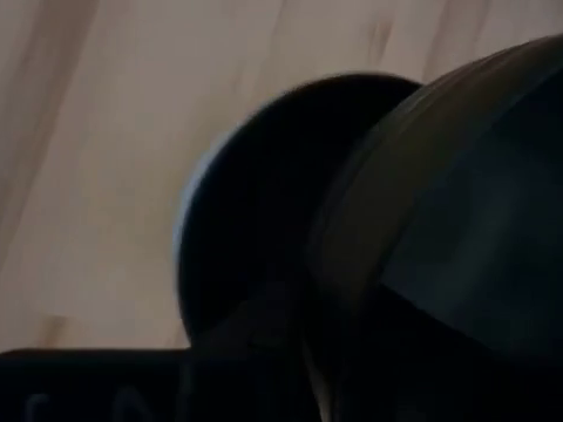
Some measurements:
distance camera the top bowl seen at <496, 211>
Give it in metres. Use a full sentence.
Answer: The depth of the top bowl seen at <496, 211> is 0.136 m.
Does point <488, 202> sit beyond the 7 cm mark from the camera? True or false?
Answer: true
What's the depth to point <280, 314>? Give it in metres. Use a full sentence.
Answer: The range from the camera to point <280, 314> is 0.071 m.
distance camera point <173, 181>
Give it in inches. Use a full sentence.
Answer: The range from the camera to point <173, 181> is 10.4 in.
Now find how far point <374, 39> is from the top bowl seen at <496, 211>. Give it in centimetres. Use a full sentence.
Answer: The segment joining the top bowl seen at <496, 211> and point <374, 39> has a length of 23.0 cm.
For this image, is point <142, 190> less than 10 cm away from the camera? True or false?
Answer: false
